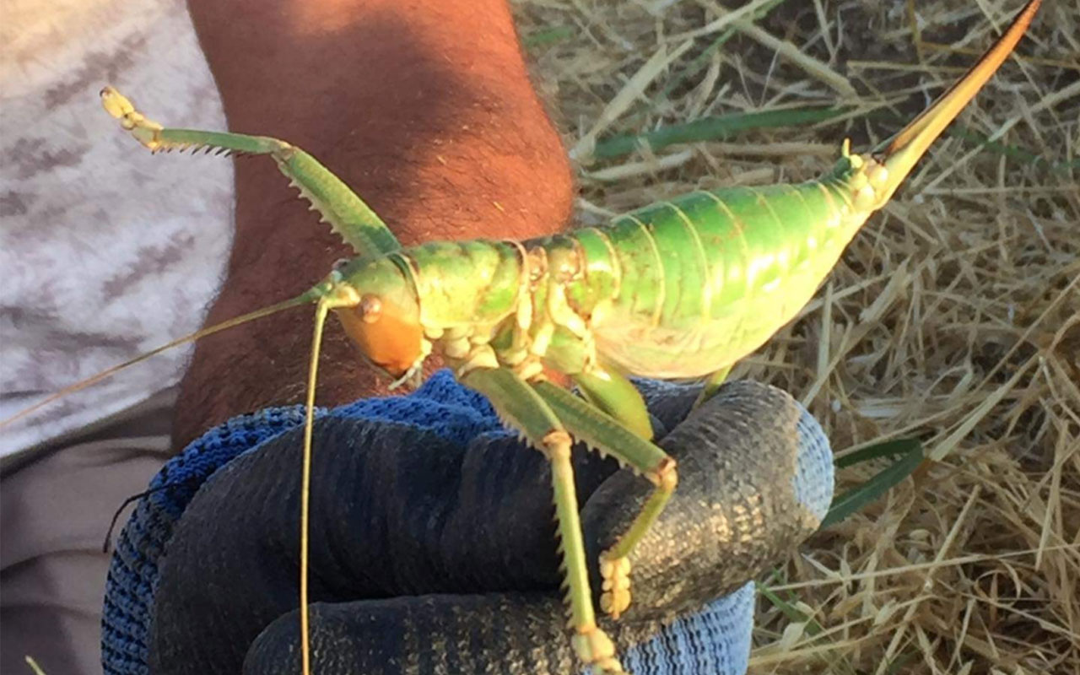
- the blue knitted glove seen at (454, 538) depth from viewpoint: 27.7 cm
